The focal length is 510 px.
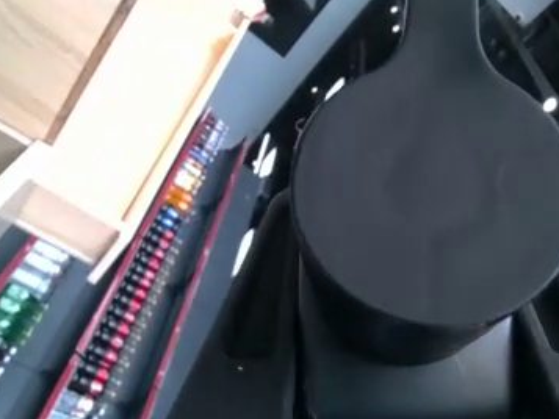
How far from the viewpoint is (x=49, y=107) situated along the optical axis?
2.626 ft

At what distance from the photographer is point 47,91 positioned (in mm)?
787

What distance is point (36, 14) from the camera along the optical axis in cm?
72.3

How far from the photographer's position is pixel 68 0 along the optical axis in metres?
0.707

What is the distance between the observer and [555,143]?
6.1cm

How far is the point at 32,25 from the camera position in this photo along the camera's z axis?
73.2 centimetres

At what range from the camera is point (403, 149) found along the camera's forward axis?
6.3cm

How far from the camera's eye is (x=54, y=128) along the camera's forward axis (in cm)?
82.5

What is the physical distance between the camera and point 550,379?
0.234 feet
